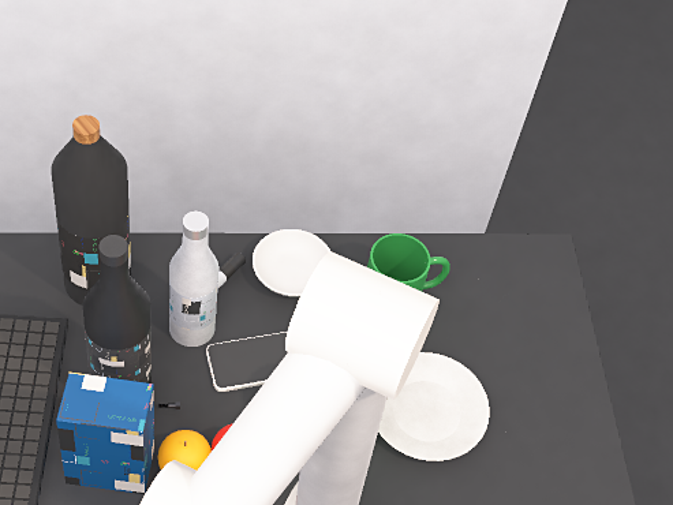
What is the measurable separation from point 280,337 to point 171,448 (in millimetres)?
236

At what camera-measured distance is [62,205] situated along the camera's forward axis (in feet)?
4.787

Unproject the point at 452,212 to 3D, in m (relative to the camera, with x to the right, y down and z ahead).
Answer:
(0.213, -0.074, 2.248)

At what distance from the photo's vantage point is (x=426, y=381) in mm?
1604

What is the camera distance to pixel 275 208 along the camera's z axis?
7.198 ft

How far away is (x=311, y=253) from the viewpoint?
1.697m

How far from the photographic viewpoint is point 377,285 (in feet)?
2.964

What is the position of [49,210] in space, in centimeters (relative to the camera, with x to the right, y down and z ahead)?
(-49.8, -7.2, 214.8)

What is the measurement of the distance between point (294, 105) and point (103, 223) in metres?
0.583

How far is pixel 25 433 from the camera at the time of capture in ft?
4.876

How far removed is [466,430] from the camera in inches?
61.45

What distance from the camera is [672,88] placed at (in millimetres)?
2855

